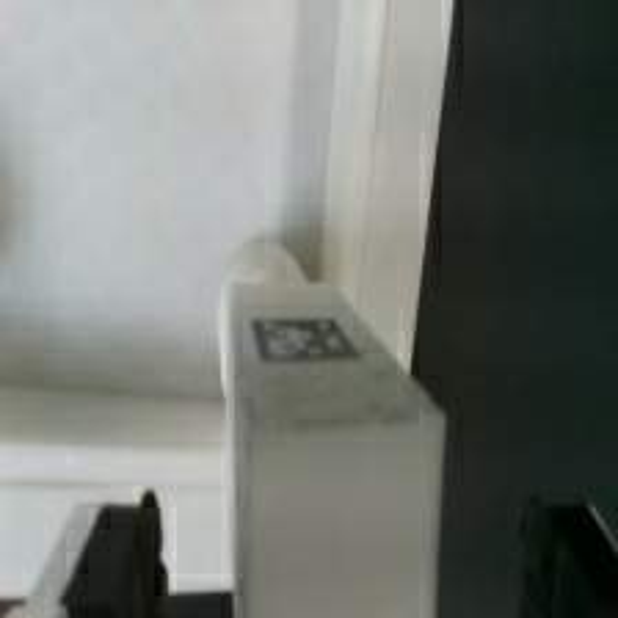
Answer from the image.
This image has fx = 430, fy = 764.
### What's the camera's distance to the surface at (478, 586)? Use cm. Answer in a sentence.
Looking through the camera, the surface at (478, 586) is about 21cm away.

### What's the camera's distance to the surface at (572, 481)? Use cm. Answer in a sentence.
Looking through the camera, the surface at (572, 481) is about 21cm away.

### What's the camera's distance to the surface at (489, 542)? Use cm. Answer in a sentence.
Looking through the camera, the surface at (489, 542) is about 21cm away.

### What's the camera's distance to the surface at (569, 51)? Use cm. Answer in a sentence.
Looking through the camera, the surface at (569, 51) is about 17cm away.

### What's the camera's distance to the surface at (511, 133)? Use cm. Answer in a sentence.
Looking through the camera, the surface at (511, 133) is about 17cm away.

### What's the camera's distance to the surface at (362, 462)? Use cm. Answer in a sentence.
Looking through the camera, the surface at (362, 462) is about 8cm away.

